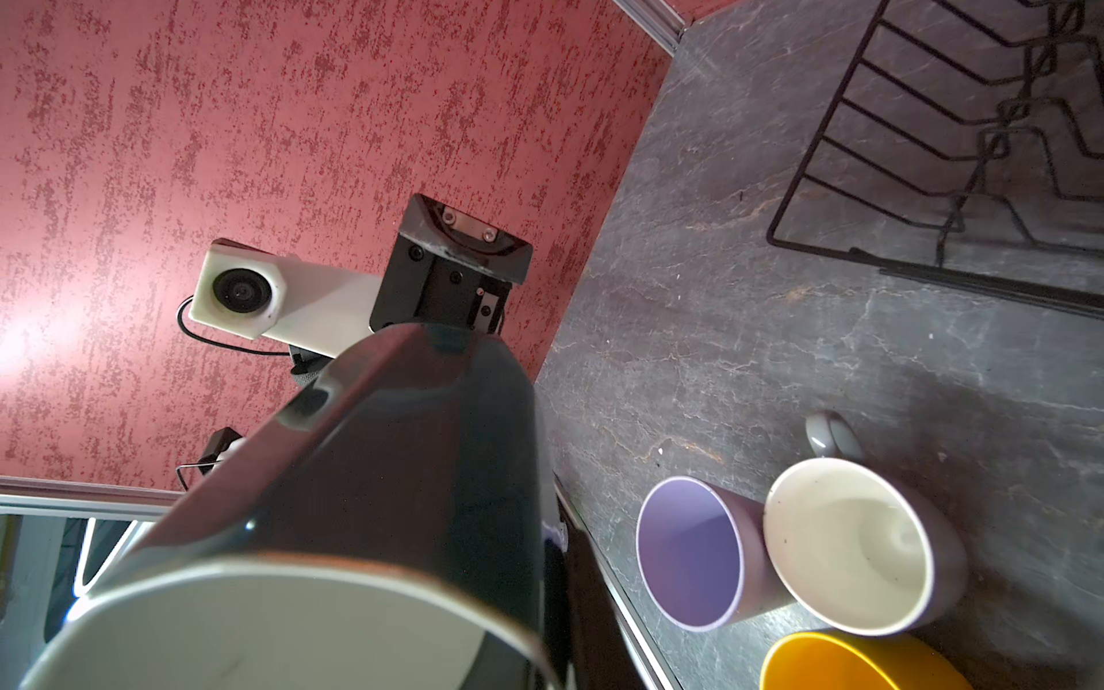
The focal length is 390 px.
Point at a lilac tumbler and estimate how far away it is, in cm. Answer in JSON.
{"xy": [710, 581], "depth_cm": 29.5}
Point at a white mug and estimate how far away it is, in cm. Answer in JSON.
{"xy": [868, 554], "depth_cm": 27.4}
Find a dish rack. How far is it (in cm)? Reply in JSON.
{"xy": [995, 135], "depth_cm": 27.7}
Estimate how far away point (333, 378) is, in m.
0.093
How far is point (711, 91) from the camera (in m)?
0.558
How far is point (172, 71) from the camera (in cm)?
49.0
